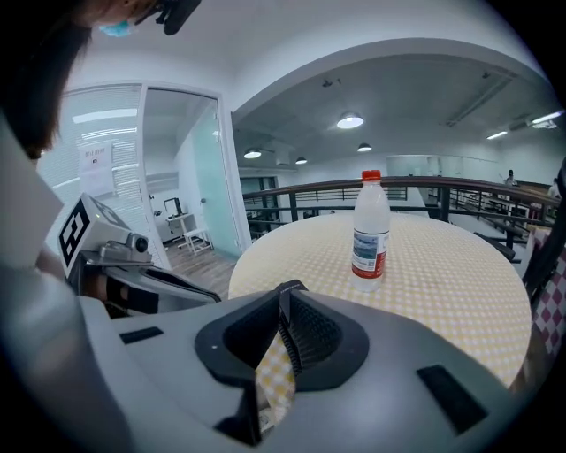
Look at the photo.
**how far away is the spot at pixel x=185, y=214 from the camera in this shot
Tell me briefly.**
The spot at pixel x=185, y=214 sits about 3.15 m away.

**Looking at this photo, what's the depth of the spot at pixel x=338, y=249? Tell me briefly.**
About 0.42 m.

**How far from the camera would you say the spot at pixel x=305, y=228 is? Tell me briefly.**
About 0.70 m from the camera.

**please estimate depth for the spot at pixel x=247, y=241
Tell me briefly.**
About 1.85 m.

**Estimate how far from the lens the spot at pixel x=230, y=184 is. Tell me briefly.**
That's 1.59 m.

